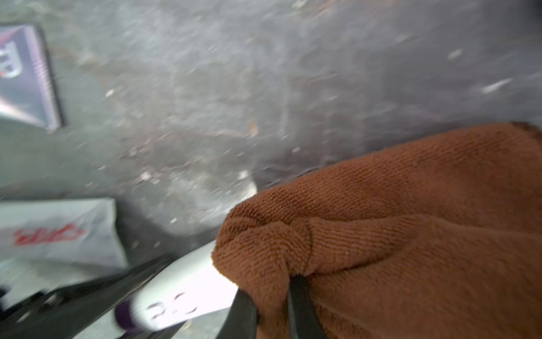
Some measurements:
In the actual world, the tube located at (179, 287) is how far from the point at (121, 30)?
~5.1 inches
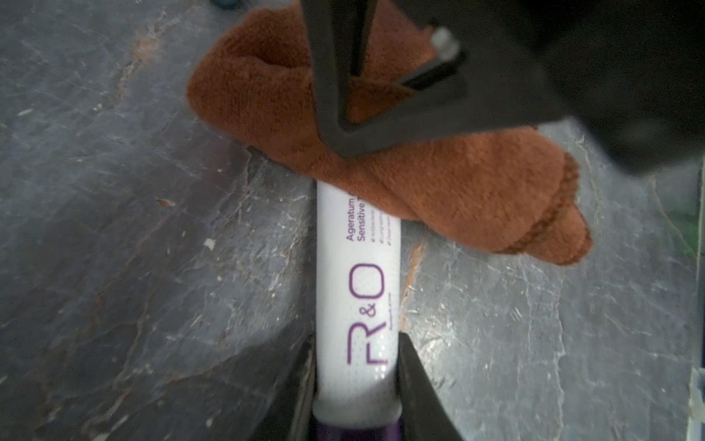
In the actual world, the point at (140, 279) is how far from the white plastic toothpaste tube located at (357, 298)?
~3.2 inches
